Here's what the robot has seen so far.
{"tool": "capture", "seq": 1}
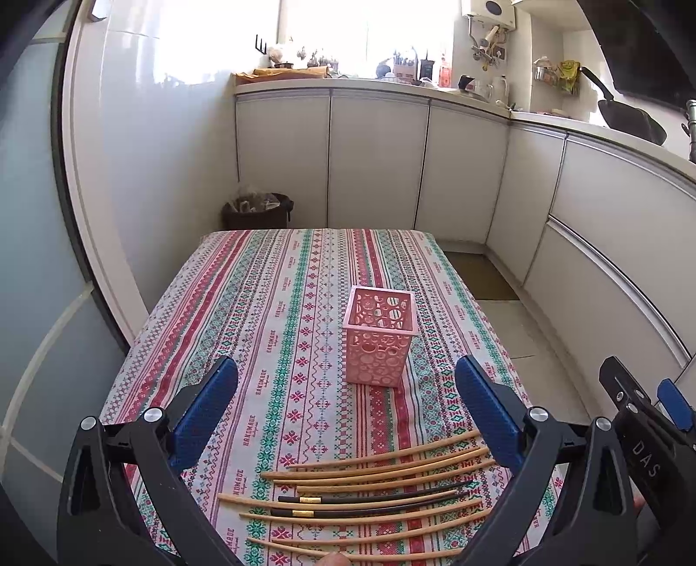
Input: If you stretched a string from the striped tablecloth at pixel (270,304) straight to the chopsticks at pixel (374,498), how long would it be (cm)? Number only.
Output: 33.1
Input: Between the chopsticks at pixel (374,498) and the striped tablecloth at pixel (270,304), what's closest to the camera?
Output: chopsticks
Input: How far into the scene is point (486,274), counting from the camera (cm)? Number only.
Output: 113.8
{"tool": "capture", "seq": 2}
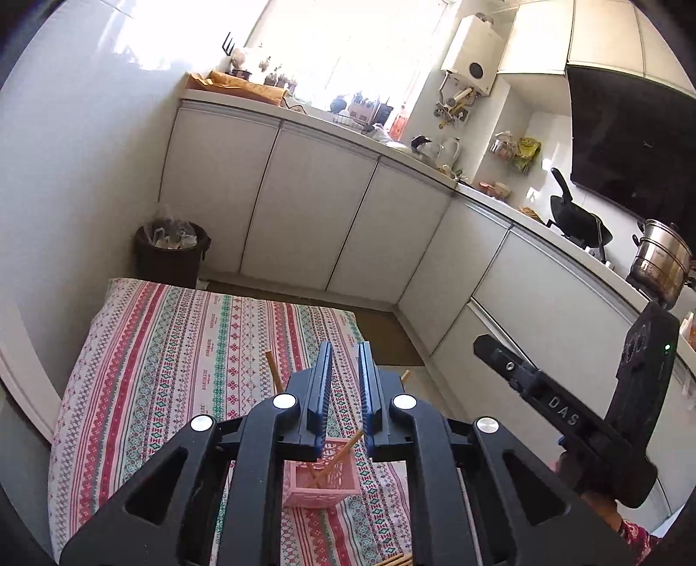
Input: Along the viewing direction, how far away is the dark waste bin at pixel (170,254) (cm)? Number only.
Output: 67.4
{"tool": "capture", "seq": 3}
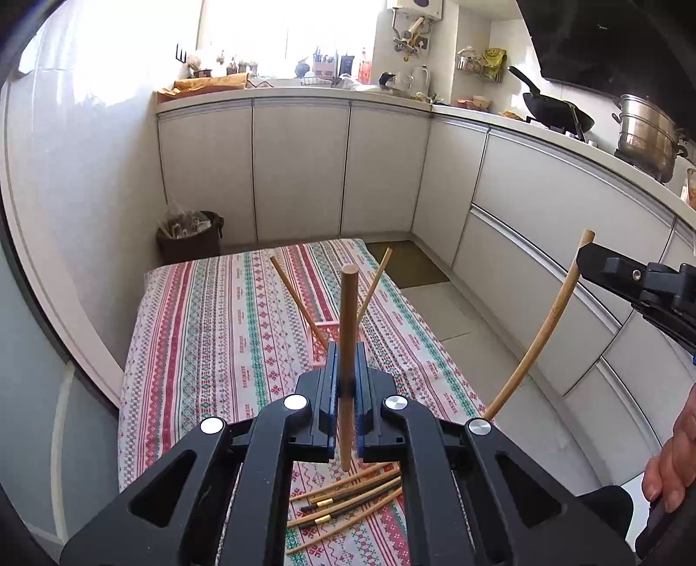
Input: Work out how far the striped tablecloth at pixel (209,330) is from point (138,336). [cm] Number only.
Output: 15.8
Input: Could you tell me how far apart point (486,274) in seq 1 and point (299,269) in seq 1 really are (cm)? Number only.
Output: 96.8
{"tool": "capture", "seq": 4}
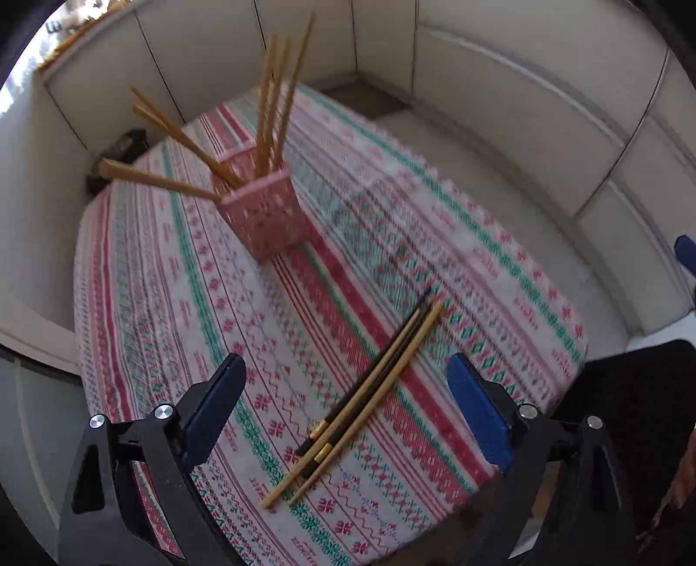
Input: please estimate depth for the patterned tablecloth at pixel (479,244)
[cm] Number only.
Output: 25.9
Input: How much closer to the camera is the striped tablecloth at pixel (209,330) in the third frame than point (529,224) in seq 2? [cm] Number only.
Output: 25.8
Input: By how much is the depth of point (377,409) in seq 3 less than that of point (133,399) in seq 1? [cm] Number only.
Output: 16.5
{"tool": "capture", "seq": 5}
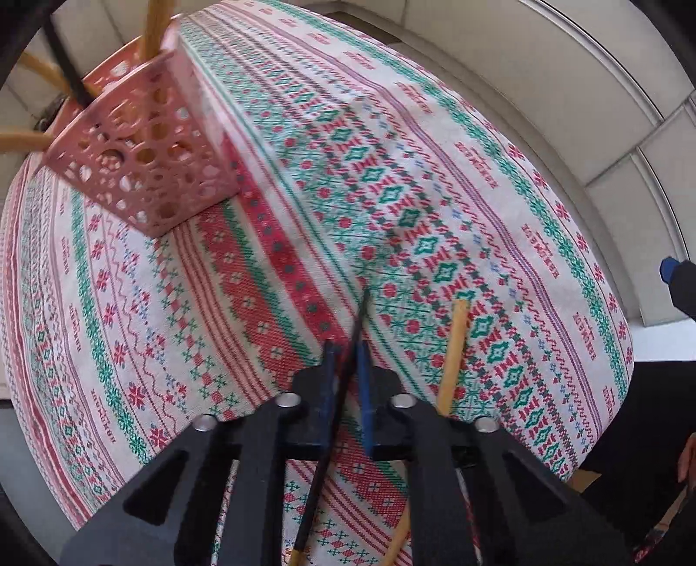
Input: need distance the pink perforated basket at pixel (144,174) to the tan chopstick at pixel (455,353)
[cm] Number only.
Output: 15.9
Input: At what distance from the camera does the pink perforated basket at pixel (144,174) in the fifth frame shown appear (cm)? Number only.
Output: 7.3
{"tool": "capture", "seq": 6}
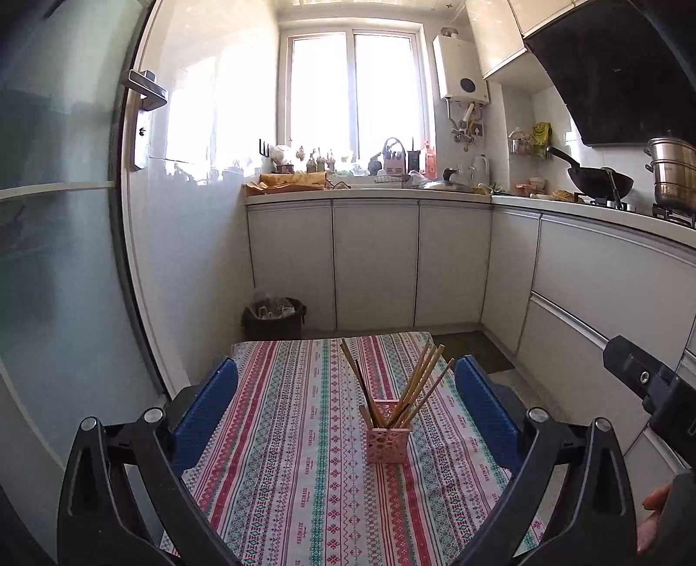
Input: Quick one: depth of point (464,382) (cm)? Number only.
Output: 9.9
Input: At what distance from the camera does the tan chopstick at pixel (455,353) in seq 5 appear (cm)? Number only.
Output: 12.4
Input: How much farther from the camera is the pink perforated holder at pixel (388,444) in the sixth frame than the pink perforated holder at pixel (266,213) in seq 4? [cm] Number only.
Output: 15.7
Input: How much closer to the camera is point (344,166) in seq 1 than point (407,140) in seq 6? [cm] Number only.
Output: 61.8
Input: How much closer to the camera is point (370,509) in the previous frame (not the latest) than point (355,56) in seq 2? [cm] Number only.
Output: 106.8
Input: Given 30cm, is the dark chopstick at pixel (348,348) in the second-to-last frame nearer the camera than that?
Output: yes
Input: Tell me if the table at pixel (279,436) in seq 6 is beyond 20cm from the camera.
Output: yes
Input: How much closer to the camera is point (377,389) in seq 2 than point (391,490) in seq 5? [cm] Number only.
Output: 2.5
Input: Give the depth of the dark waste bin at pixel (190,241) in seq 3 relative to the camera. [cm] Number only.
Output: 79.8
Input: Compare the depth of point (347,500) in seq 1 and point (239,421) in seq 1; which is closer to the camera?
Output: point (347,500) in seq 1
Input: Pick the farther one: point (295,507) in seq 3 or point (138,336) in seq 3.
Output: point (138,336) in seq 3
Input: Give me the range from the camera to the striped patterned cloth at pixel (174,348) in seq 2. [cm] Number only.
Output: 38.6
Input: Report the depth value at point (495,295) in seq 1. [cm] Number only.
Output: 100.7
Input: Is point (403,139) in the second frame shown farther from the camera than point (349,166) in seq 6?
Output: no
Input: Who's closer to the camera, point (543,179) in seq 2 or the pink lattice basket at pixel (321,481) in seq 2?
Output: pink lattice basket at pixel (321,481) in seq 2
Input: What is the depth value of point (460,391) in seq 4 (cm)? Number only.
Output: 9.5
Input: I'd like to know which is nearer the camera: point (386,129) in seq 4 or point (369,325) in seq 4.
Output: point (369,325) in seq 4
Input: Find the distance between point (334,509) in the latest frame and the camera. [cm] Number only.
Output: 30.6
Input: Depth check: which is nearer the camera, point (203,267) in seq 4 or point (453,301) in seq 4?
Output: point (453,301) in seq 4
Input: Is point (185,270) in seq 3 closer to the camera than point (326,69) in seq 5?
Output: no
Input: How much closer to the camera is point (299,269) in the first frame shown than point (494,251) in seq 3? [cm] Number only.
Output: 34.5
